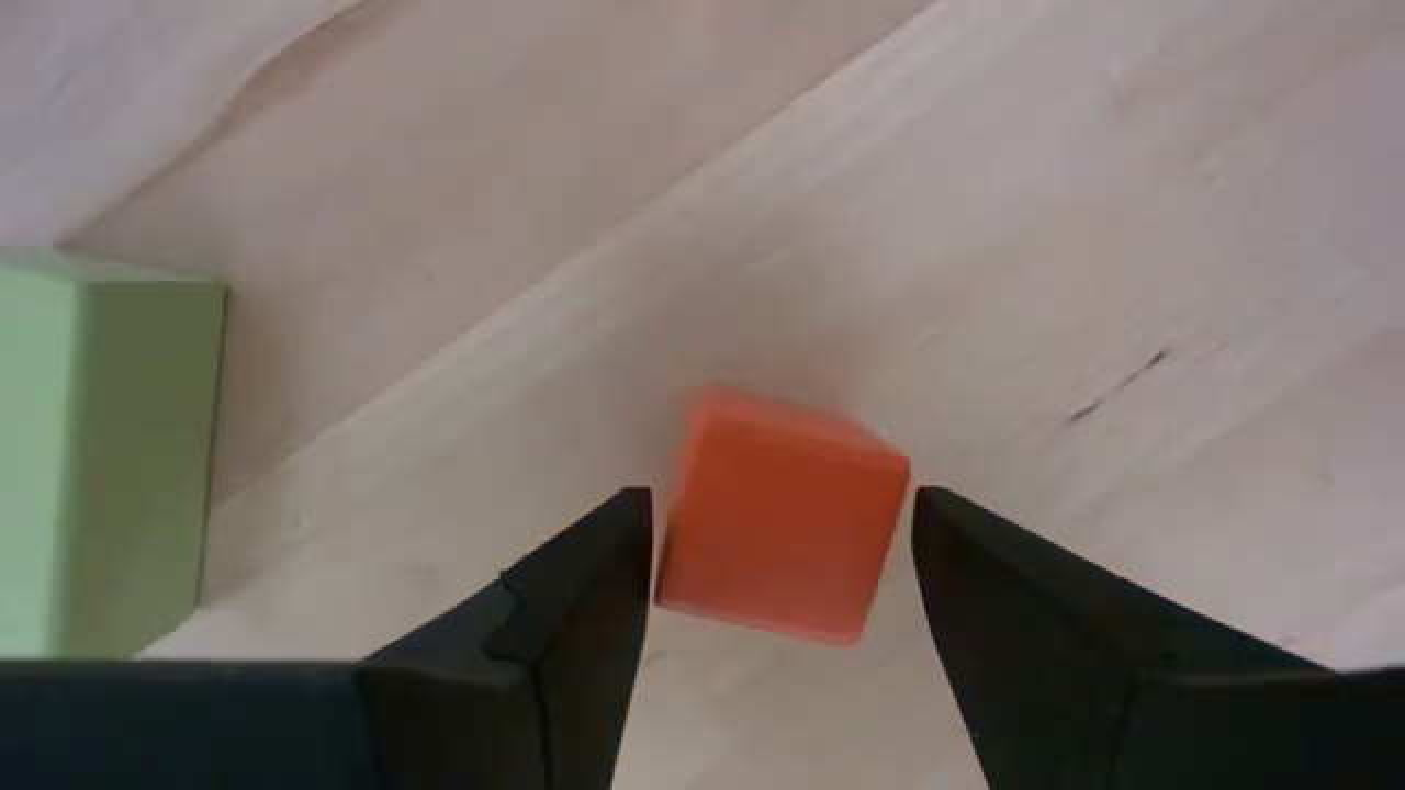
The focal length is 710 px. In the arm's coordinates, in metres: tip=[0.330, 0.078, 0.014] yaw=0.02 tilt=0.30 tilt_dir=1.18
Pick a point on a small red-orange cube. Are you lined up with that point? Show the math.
Small red-orange cube: pixel (784, 516)
Going straight down, the gripper lands at: (774, 525)
Gap right in the image ~ 0.001 m
Gap up in the image ~ 0.002 m
Image right, in the arm's axes = (cos(yaw), sin(yaw)) = (cos(0.02), sin(0.02)) = (1.000, 0.020)
Image up, in the arm's axes = (-sin(yaw), cos(yaw)) = (-0.020, 1.000)
Move = gap right * image right + gap up * image up = 0.001 * (1.000, 0.020) + 0.002 * (-0.020, 1.000) = (0.001, 0.002) m
Goal = tip + move = (0.330, 0.078) + (0.001, 0.002) = (0.331, 0.080) m
Distance to move = sqrt(0.001**2 + 0.002**2) = 0.002 m
Lined up (within 0.02 m)? 0.002 < 0.02, so yes
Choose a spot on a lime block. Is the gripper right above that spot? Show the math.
Lime block: pixel (99, 448)
Going straight down, the gripper lands at: (774, 525)
Gap right in the image ~ -0.096 m
Gap up in the image ~ 0.013 m
Image right, in the arm's axes = (cos(yaw), sin(yaw)) = (cos(0.02), sin(0.02)) = (1.000, 0.020)
Image up, in the arm's axes = (-sin(yaw), cos(yaw)) = (-0.020, 1.000)
Move = gap right * image right + gap up * image up = -0.096 * (1.000, 0.020) + 0.013 * (-0.020, 1.000) = (-0.096, 0.011) m
Goal = tip + move = (0.330, 0.078) + (-0.096, 0.011) = (0.234, 0.089) m
Distance to move = sqrt((-0.096)**2 + 0.011**2) = 0.097 m
Lined up (within 0.02 m)? 0.097 >= 0.02, so no
